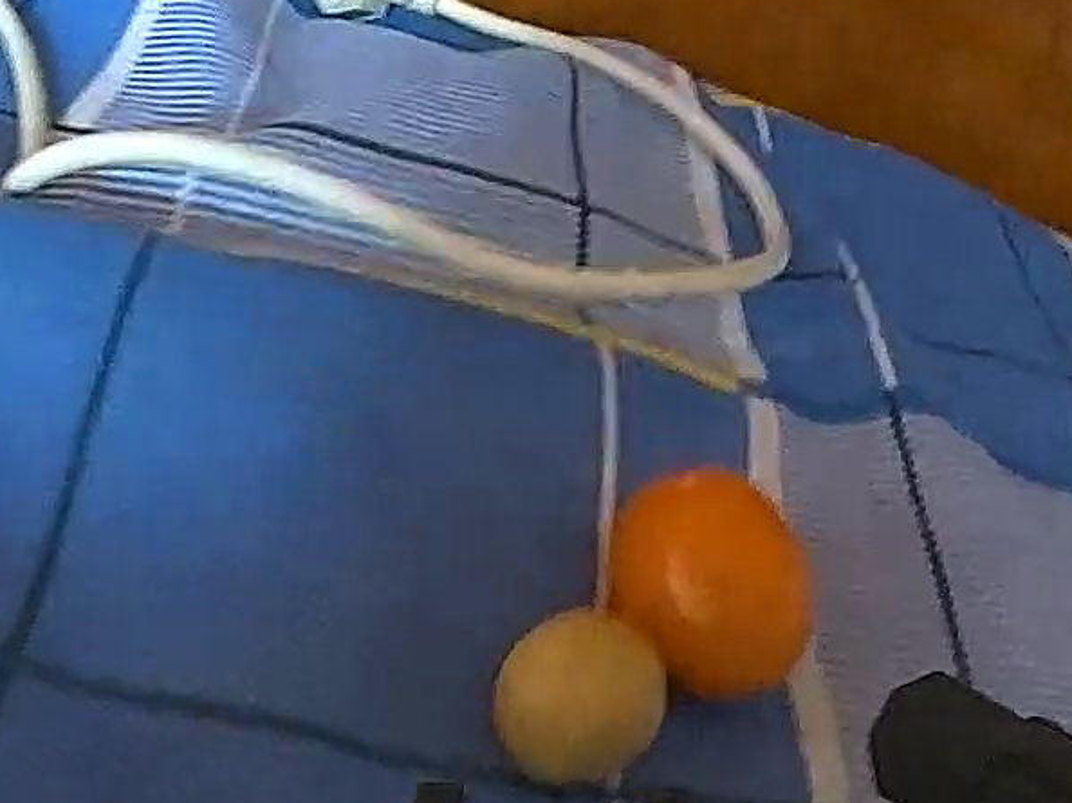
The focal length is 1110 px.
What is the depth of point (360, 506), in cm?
18.6
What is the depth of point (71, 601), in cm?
15.7
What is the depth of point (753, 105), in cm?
35.5
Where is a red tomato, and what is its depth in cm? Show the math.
Location: (706, 560)
Edge pixels: (634, 493), (791, 667)
Size in the image = √((791 − 634)² + (667 − 493)²) = 234 px
True size ≈ 4.0 cm
Depth = focal length × true size ÷ size in the image = 1110 × 4.0 ÷ 234 = 19.0 cm
